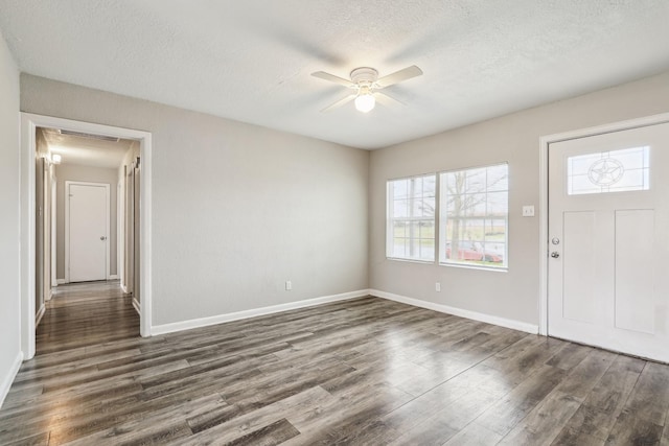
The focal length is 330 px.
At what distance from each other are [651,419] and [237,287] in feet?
12.9

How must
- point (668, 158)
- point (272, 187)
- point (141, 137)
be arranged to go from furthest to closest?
point (272, 187) → point (141, 137) → point (668, 158)

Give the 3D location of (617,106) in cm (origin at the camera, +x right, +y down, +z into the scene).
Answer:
(270, -112, 313)

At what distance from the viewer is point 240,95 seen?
341 cm

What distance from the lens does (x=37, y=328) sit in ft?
12.5

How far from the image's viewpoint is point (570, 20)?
7.06ft

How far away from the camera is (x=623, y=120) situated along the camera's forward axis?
10.1ft

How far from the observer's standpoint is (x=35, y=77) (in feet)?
9.78

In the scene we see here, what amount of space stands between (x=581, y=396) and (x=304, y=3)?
3247 millimetres

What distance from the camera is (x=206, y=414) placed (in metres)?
2.10

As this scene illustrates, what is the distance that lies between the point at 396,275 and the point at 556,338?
231cm

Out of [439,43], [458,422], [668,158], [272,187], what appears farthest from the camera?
[272,187]

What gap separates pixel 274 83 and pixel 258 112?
0.86 meters

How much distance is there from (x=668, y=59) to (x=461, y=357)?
300 centimetres

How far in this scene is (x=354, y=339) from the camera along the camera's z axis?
348cm

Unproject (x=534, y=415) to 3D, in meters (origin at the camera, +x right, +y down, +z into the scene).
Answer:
(1.28, 1.23, 2.10)

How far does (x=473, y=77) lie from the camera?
2971 mm

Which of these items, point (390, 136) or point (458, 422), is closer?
point (458, 422)

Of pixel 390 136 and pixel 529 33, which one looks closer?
pixel 529 33

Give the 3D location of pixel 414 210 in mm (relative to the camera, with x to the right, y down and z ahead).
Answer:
(1255, -197, 5133)

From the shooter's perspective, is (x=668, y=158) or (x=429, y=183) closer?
(x=668, y=158)

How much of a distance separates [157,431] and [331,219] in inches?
146

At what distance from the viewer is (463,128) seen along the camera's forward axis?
172 inches
